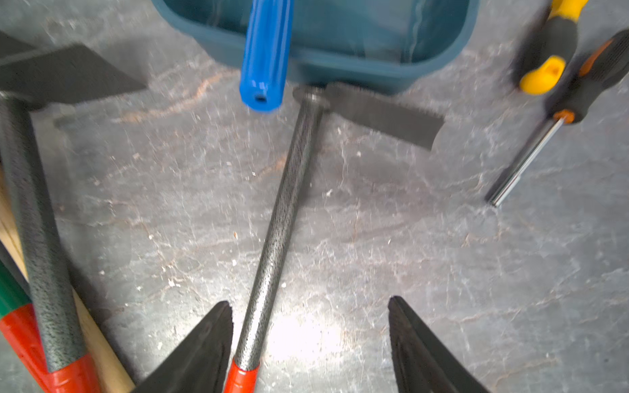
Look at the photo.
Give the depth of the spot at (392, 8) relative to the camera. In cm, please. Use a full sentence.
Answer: The depth of the spot at (392, 8) is 23.6 cm.
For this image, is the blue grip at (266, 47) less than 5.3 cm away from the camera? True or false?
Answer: False.
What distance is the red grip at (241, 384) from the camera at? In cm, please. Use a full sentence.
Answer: The z-distance from the camera to the red grip at (241, 384) is 19.3 cm.
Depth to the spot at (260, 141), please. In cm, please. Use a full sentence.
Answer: Measured from the camera, the spot at (260, 141) is 23.3 cm away.
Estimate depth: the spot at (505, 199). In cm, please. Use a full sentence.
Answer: The spot at (505, 199) lies at roughly 23.1 cm from the camera.
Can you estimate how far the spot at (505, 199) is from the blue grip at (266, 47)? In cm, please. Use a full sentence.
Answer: As the crow flies, the blue grip at (266, 47) to the spot at (505, 199) is 25.4 cm.
